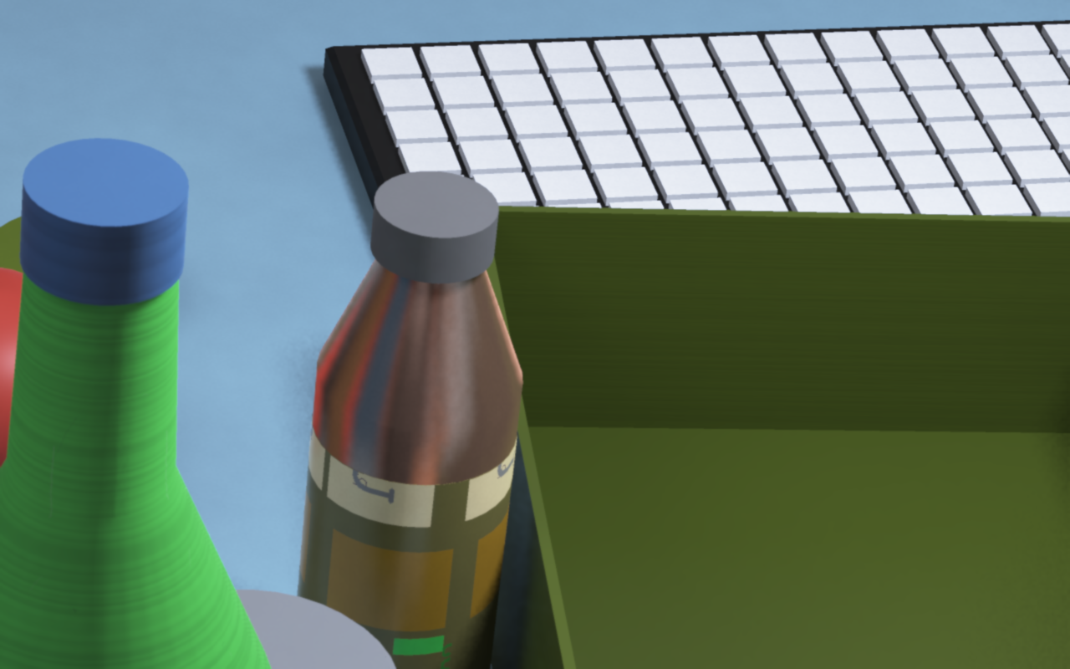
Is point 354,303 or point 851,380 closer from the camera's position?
point 354,303

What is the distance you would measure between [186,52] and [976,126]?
25.3 cm

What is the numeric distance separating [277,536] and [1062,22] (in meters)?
0.386

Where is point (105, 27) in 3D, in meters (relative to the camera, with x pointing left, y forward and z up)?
(0.138, 1.466, 0.099)

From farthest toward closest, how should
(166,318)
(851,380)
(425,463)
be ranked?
(851,380) > (425,463) > (166,318)

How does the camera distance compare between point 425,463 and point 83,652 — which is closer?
point 83,652

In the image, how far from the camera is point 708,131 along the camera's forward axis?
4.642 feet

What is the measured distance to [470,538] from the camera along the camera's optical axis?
3.688ft

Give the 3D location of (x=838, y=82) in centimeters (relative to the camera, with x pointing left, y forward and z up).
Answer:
(-9.7, 144.8, 8.0)

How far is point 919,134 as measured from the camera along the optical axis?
56.15 inches

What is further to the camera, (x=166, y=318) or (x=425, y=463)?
(x=425, y=463)

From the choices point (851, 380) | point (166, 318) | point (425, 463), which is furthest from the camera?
point (851, 380)

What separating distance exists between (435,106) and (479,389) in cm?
32.6

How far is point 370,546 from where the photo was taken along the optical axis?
1.121 metres

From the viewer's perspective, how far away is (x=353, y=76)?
4.685 feet

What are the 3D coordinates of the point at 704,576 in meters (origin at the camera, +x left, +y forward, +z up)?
(-0.046, 1.245, -0.066)

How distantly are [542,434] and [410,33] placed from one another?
0.230 metres

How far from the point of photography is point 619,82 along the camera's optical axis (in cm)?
143.5

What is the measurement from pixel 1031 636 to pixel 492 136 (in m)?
0.263

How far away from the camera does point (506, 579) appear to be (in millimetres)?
1184

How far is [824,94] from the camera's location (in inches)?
56.72

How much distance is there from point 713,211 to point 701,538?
9.1 cm

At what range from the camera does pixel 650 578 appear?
124.2cm
